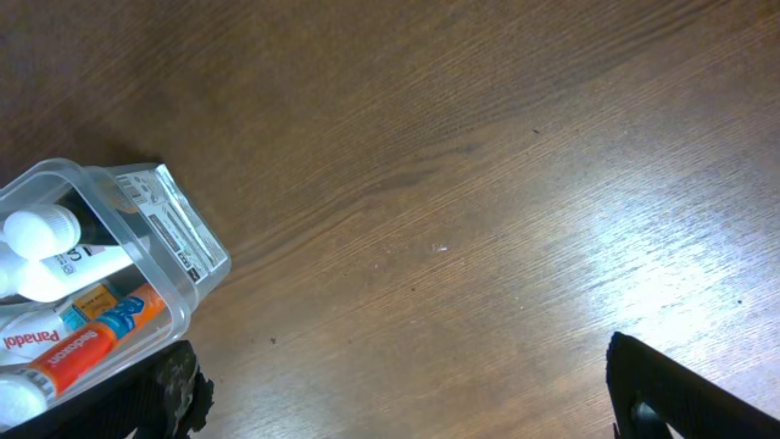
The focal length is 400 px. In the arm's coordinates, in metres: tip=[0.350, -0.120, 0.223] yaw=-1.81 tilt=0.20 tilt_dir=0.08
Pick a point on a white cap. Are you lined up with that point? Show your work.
White cap: pixel (42, 229)
Going straight down, the gripper lands at: (406, 192)
Gap right in the picture ≈ -0.205 m
Gap up in the picture ≈ -0.004 m
Picture right, in the arm's axes = (cos(yaw), sin(yaw)) = (cos(-1.81), sin(-1.81)) = (-0.237, -0.972)
Picture up, in the arm's axes = (-sin(yaw), cos(yaw)) = (0.972, -0.237)
Move = gap right · picture right + gap up · picture up = -0.205 · (-0.237, -0.972) + (-0.004) · (0.972, -0.237) = (0.045, 0.200) m
Target = tip + move = (0.350, -0.120) + (0.045, 0.200) = (0.395, 0.080) m
Distance to move = √(0.045² + 0.200²) = 0.205 m
Lined up (within 0.02 m)? 0.205 ≥ 0.02, so no
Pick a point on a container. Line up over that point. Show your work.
Container: pixel (137, 200)
Going straight down, the gripper lands at: (406, 192)
Gap right in the picture ≈ -0.181 m
Gap up in the picture ≈ 0.004 m
Picture right, in the arm's axes = (cos(yaw), sin(yaw)) = (cos(-1.81), sin(-1.81)) = (-0.237, -0.972)
Picture up, in the arm's axes = (-sin(yaw), cos(yaw)) = (0.972, -0.237)
Move = gap right · picture right + gap up · picture up = -0.181 · (-0.237, -0.972) + 0.004 · (0.972, -0.237) = (0.047, 0.175) m
Target = tip + move = (0.350, -0.120) + (0.047, 0.175) = (0.397, 0.055) m
Distance to move = √(0.047² + 0.175²) = 0.181 m
Lined up before the move (within 0.02 m)? 0.181 ≥ 0.02, so no
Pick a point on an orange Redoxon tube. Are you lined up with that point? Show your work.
Orange Redoxon tube: pixel (66, 361)
Going straight down, the gripper lands at: (406, 192)
Gap right in the picture ≈ -0.219 m
Gap up in the picture ≈ -0.097 m
Picture right, in the arm's axes = (cos(yaw), sin(yaw)) = (cos(-1.81), sin(-1.81)) = (-0.237, -0.972)
Picture up, in the arm's axes = (-sin(yaw), cos(yaw)) = (0.972, -0.237)
Move = gap right · picture right + gap up · picture up = -0.219 · (-0.237, -0.972) + (-0.097) · (0.972, -0.237) = (-0.042, 0.236) m
Target = tip + move = (0.350, -0.120) + (-0.042, 0.236) = (0.308, 0.116) m
Distance to move = √((-0.042)² + 0.236²) = 0.240 m
Lined up (within 0.02 m)? 0.240 ≥ 0.02, so no
